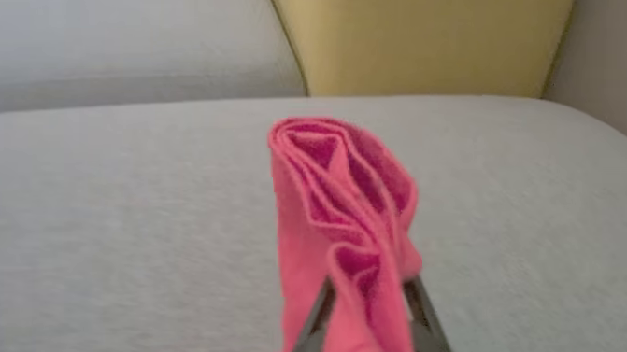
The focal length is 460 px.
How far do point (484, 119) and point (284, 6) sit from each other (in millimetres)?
464

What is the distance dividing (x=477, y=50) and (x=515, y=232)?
1.099 feet

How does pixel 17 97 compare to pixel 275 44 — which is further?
pixel 275 44

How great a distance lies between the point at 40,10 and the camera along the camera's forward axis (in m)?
0.625

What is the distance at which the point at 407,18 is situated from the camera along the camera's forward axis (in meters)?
0.512

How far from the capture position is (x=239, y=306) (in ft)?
0.709

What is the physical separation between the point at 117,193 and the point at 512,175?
0.261 meters

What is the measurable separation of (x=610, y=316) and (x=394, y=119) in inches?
9.09

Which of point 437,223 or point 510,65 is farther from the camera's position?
point 510,65

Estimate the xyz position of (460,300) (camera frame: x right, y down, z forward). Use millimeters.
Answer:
(74, 63, 223)

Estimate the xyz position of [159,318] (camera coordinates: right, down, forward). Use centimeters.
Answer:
(-6.9, 6.4, 21.0)

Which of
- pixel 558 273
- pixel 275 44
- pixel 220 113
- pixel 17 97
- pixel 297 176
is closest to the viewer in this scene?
pixel 297 176

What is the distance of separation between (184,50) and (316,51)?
15.4cm

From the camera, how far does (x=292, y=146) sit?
0.347 feet

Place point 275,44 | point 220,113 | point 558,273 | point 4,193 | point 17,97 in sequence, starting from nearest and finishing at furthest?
point 558,273 → point 4,193 → point 220,113 → point 17,97 → point 275,44

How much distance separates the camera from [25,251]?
9.56 inches

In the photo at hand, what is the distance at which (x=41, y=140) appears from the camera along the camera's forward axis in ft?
1.117

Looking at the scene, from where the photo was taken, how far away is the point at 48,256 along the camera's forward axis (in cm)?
24.0

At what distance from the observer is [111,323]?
0.207 metres

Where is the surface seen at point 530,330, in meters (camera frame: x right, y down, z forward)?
(0.106, 0.075, 0.210)

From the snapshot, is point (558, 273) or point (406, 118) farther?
point (406, 118)

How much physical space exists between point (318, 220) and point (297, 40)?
1.963 feet

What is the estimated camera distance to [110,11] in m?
0.628
